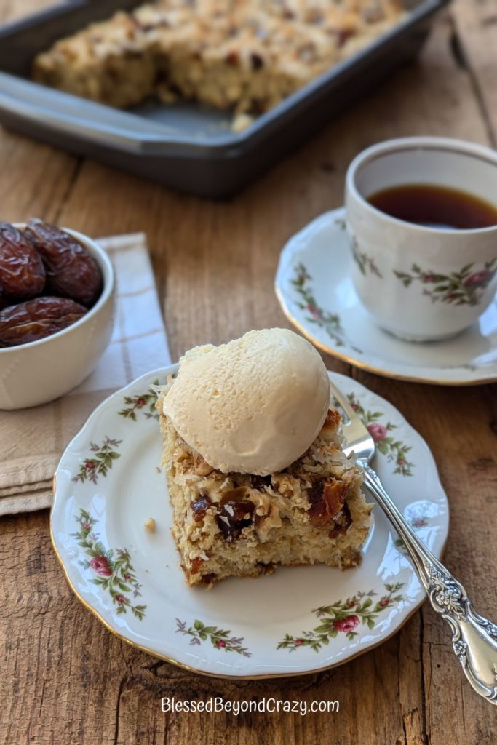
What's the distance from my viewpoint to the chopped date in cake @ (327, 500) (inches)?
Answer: ~15.9in
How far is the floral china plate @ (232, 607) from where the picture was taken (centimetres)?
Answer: ~40.3cm
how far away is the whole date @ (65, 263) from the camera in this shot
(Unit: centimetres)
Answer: ~48.8cm
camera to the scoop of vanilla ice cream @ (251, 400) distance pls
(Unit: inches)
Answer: ~15.8in
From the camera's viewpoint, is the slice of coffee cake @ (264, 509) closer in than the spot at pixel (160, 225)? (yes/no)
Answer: yes
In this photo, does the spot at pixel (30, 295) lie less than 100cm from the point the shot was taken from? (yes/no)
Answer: yes
